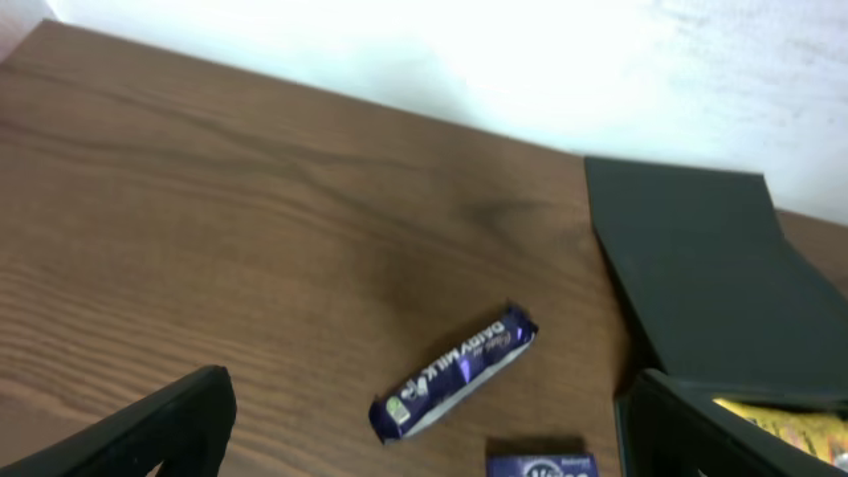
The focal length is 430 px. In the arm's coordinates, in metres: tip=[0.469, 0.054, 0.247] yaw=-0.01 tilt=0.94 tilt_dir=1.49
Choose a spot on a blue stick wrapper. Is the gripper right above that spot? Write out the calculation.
Blue stick wrapper: pixel (402, 412)
Going straight down, the gripper lands at: (391, 438)
Error right in the image ≈ 0.007 m
Error up in the image ≈ 0.016 m
Image right, in the arm's axes = (cos(yaw), sin(yaw)) = (cos(-0.01), sin(-0.01)) = (1.000, -0.010)
Image up, in the arm's axes = (-sin(yaw), cos(yaw)) = (0.010, 1.000)
Move = error right × image right + error up × image up = 0.007 × (1.000, -0.010) + 0.016 × (0.010, 1.000) = (0.007, 0.016) m
New position = tip + move = (0.469, 0.054) + (0.007, 0.016) = (0.476, 0.070) m
Distance to move = √(0.007² + 0.016²) = 0.017 m
Lined up (within 0.02 m)? 0.017 < 0.02, so yes
